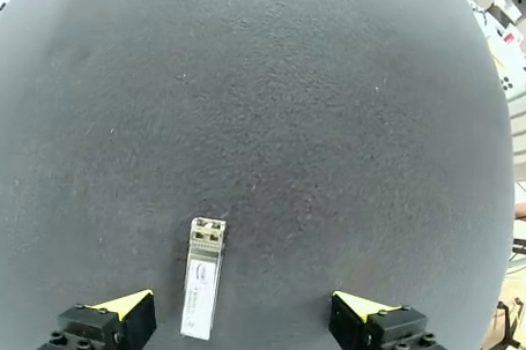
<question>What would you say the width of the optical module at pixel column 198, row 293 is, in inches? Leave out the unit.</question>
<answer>0.6</answer>
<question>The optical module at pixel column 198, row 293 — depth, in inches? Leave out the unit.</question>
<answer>3.9</answer>
